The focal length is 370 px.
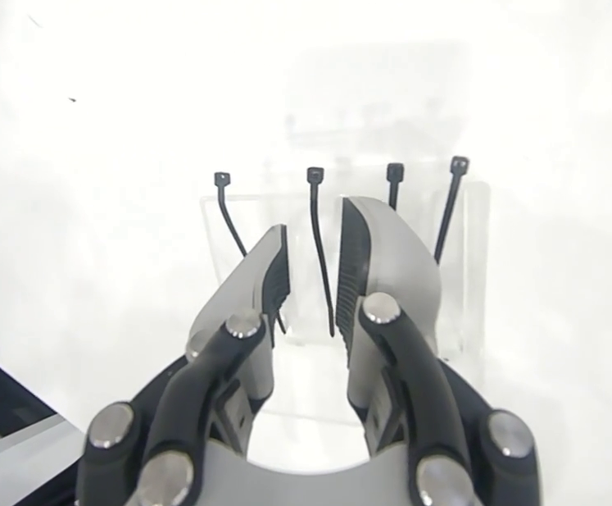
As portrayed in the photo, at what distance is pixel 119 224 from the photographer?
0.197 metres

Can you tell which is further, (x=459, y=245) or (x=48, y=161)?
(x=48, y=161)

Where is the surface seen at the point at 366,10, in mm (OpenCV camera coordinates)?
(22, -88, 124)

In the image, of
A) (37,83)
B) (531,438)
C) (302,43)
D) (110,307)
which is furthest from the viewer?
(110,307)

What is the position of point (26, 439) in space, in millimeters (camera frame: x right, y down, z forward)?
(-324, 214, 446)

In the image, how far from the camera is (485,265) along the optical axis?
0.147 metres

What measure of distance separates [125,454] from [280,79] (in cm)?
13.2

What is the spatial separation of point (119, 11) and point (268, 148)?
0.089m

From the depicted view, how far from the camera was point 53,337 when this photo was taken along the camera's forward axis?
0.827 ft

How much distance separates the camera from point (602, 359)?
0.483 feet

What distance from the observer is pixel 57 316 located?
0.794ft

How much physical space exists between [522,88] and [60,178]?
22.3 centimetres

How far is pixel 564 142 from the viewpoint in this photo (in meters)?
0.122

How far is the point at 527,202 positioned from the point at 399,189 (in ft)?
0.153

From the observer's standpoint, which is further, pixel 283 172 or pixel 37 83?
pixel 37 83

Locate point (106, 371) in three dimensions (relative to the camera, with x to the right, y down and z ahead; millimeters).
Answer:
(-131, 76, 247)

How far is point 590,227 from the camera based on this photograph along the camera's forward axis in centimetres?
13.0

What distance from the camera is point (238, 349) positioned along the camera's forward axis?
0.083 m

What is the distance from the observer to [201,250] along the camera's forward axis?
187 mm

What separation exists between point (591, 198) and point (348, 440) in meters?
0.162

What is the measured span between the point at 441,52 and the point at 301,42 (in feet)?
0.170

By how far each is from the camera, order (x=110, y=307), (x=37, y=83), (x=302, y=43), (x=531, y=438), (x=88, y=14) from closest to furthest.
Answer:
(x=531, y=438) → (x=302, y=43) → (x=88, y=14) → (x=37, y=83) → (x=110, y=307)

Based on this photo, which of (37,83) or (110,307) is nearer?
(37,83)
